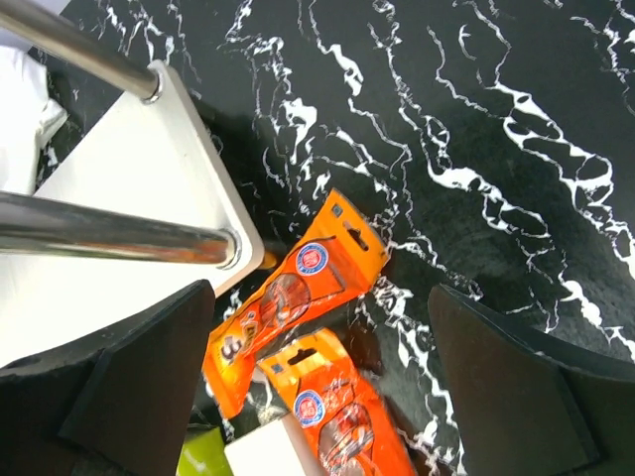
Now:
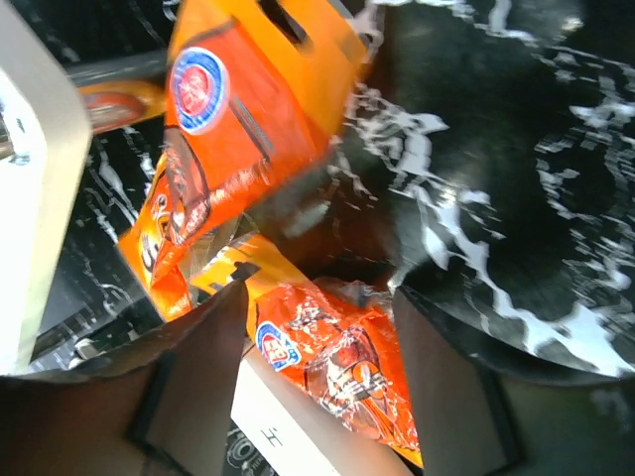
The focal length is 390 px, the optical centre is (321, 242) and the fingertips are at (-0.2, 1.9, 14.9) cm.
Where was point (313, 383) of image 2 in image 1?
[322, 442]
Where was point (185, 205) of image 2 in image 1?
[290, 308]
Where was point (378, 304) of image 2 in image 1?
[374, 389]
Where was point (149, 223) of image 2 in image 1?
[235, 329]
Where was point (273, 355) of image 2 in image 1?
[305, 413]
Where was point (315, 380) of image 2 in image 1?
[324, 440]
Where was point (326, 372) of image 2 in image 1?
[333, 435]
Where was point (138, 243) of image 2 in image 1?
[219, 341]
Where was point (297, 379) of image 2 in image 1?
[314, 436]
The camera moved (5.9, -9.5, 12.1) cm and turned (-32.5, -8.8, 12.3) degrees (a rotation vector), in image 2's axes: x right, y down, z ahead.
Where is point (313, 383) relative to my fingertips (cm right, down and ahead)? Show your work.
Match in image 1: (322, 442)
Lens distortion: small
With the camera's turn undone = (322, 442) rotated by (32.5, 8.8, -12.3) degrees = (396, 197)
Parallax in y = 197 − 383 = -186 px
Pixels from centre = 197 − 242 = -45 px
Depth = (focal length × move down − pixels from centre × move ahead) / parallax = (390 × (-9.5) − (-45) × 12.1) / (-186) = (-3705 − (-544.5)) / (-186) = -3160.5 / (-186) = 17.0 cm
Right of the camera = (x − centre x) × depth / focal length = (313 − 321) × 17.0 / 390 = -0.3 cm
Down from the camera = (y − centre y) × depth / focal length = (383 − 242) × 17.0 / 390 = 6.1 cm
From the fingertips = (right, down, depth) − fingertips = (-0.3, 6.1, 17.0) − (-0.2, 1.9, 14.9) = (-0.1, 4.2, 2.1) cm
Between the fingers? no
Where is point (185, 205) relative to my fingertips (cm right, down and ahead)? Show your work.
Match in image 1: (290, 308)
Lens distortion: small
With the camera's turn undone = (290, 308) rotated by (32.5, 8.8, -12.3) degrees = (341, 77)
Parallax in x = 341 − 185 = 156 px
Pixels from centre = 341 − 321 = 20 px
Depth = (focal length × move right − pixels from centre × move ahead) / parallax = (390 × 5.9 − 20 × 12.1) / 156 = (2301 − 242) / 156 = 2059 / 156 = 13.2 cm
Right of the camera = (x − centre x) × depth / focal length = (185 − 321) × 13.2 / 390 = -4.6 cm
Down from the camera = (y − centre y) × depth / focal length = (205 − 242) × 13.2 / 390 = -1.3 cm
From the fingertips = (right, down, depth) − fingertips = (-4.6, -1.3, 13.2) − (-0.2, 1.9, 14.9) = (-4.4, -3.2, -1.7) cm
Between the fingers? no
